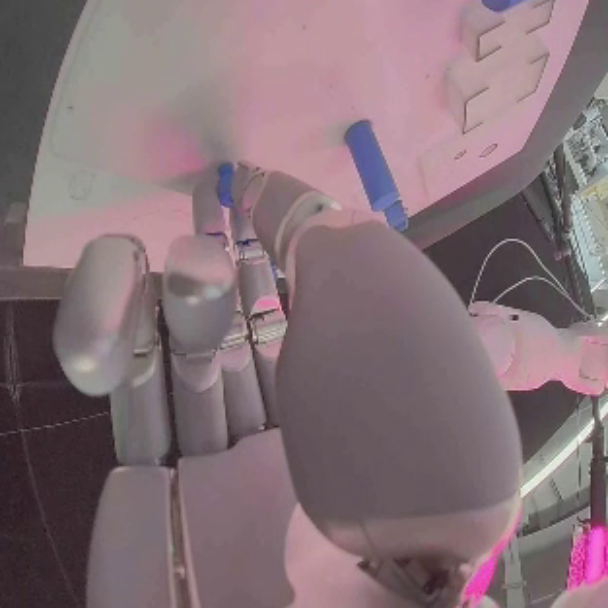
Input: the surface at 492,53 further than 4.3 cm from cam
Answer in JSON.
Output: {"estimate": true}
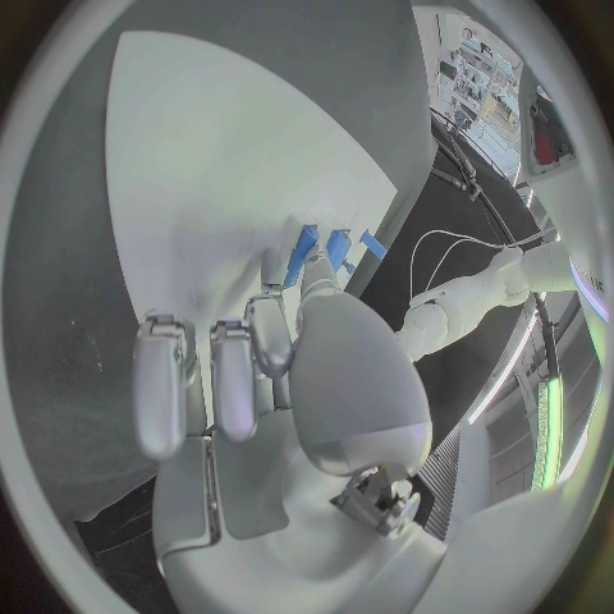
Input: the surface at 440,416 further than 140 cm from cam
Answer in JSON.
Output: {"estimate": false}
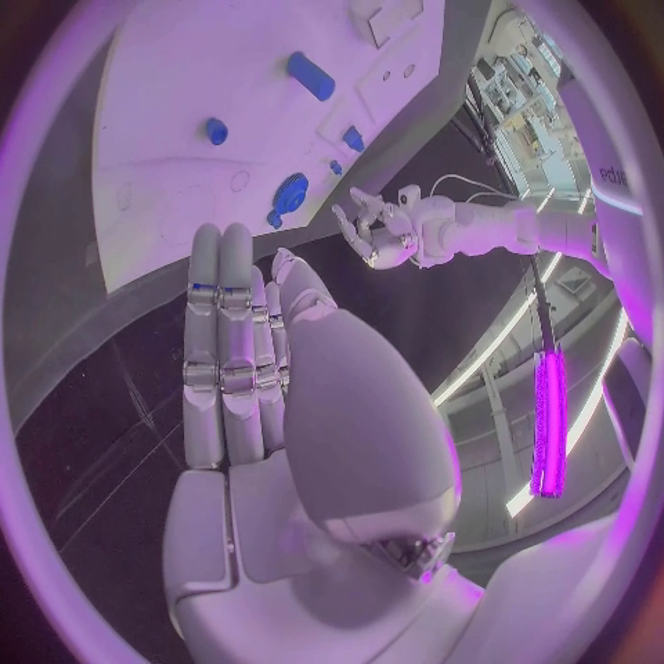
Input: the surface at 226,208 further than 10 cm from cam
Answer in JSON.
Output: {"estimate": true}
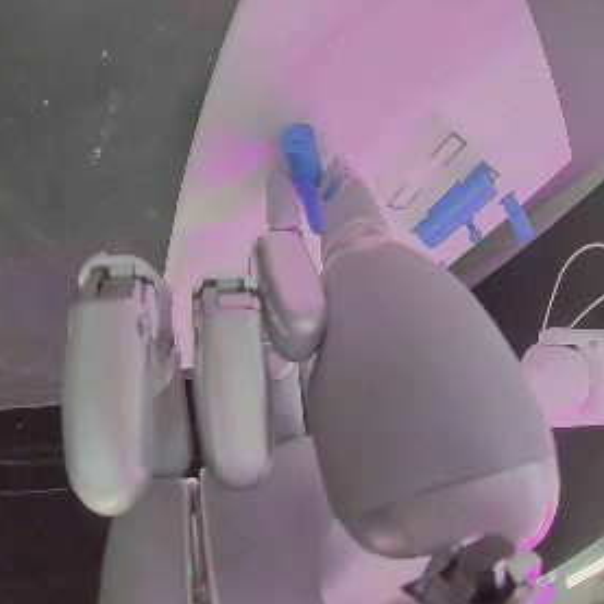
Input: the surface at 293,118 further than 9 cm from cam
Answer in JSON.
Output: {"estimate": true}
